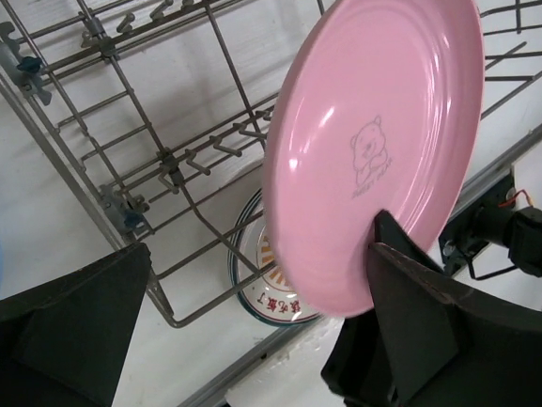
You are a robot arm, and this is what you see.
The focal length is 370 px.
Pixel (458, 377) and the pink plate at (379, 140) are 7.0 in apart.
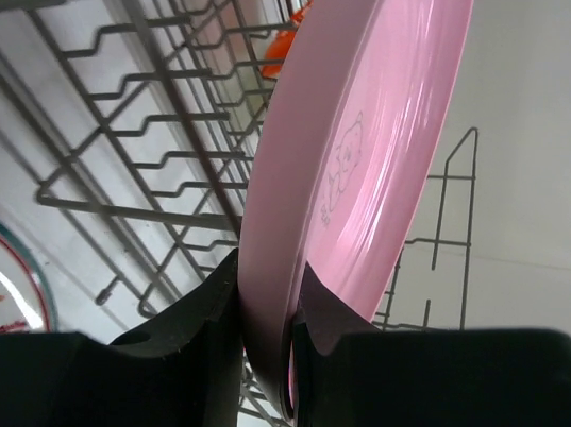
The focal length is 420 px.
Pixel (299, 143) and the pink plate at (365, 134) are 4.4 in apart.
